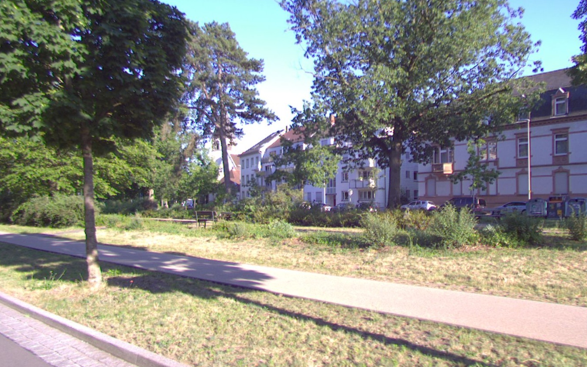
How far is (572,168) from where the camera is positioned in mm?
40533

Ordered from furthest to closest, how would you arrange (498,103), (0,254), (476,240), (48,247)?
(498,103), (48,247), (0,254), (476,240)

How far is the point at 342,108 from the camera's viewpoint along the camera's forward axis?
3016 centimetres

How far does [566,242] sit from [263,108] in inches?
1705

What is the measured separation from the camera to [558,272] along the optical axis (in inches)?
299

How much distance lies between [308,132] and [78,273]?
46413mm

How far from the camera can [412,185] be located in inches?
2521

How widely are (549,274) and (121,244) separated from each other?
15.0 meters

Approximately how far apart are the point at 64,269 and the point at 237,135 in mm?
45516

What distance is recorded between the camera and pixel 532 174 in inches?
1711

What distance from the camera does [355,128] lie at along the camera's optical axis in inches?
1356

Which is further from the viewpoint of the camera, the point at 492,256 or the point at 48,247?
the point at 48,247

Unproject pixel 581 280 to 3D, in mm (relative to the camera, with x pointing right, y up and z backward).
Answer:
(4805, -1565, -6944)

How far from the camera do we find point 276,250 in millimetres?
12835

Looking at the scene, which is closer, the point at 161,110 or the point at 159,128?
the point at 161,110

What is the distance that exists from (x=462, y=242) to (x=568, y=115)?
38710 millimetres

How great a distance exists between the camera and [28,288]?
318 inches

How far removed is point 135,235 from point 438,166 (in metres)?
39.7

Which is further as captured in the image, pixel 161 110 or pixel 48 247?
pixel 48 247

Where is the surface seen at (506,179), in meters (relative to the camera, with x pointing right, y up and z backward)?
(22.84, 0.43, -45.52)

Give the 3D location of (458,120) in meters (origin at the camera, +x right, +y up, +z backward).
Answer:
(12.81, 4.74, -33.39)

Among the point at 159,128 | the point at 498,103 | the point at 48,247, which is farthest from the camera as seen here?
the point at 498,103

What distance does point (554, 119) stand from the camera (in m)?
41.9
